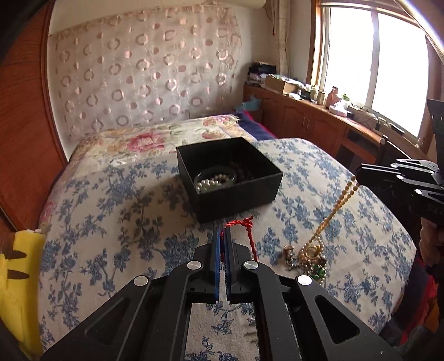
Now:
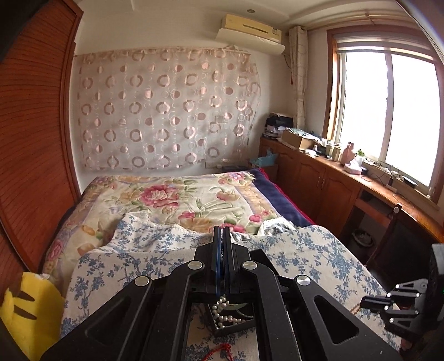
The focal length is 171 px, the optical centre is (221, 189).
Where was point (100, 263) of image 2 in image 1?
[86, 181]
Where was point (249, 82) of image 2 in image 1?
[229, 34]
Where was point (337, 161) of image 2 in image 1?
[322, 104]
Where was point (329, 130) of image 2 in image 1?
[313, 76]
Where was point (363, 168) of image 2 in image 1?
[348, 112]
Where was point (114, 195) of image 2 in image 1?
[101, 150]
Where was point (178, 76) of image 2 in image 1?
[156, 33]
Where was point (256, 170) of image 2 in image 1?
[240, 112]
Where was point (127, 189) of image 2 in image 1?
[114, 142]
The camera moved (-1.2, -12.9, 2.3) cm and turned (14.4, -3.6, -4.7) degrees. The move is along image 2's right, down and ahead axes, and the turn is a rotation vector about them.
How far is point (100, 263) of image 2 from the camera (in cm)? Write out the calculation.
Match in image 1: (86, 181)
Lens distortion: too large to triangulate
Depth by eye ≈ 28.0 cm
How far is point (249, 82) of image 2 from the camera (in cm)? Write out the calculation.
Match in image 1: (229, 34)
Lens distortion: too large to triangulate
Depth by eye ≈ 184.5 cm
